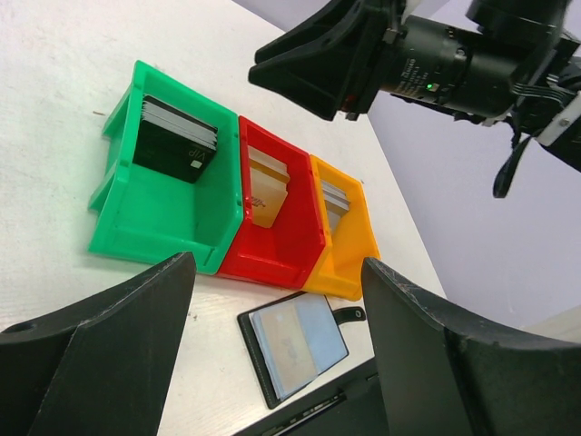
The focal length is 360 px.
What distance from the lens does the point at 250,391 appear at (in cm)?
36.2

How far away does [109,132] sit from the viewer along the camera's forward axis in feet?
1.177

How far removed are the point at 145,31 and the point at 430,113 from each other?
69.9 centimetres

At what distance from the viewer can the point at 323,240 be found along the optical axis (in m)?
0.425

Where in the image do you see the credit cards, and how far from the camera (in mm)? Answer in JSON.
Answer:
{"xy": [177, 141], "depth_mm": 370}

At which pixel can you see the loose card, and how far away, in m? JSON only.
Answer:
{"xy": [295, 341], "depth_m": 0.419}

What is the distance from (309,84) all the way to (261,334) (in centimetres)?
26.1

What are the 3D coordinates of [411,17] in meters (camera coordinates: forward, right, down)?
(0.252, 0.088, -0.146)

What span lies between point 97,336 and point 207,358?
0.952ft

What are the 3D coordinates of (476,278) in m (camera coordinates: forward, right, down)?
(0.809, 0.428, 0.128)

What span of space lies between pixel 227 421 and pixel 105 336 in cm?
29.9

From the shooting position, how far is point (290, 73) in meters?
0.285

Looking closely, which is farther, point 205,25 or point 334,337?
point 205,25

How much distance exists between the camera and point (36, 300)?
26.7 cm

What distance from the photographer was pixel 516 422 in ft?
0.174

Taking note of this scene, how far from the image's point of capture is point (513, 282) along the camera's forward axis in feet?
2.493

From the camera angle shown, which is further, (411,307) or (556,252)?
(556,252)

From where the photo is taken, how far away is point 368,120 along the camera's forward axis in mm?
938

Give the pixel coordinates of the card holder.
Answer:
(163,227)

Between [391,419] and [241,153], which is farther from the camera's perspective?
[241,153]
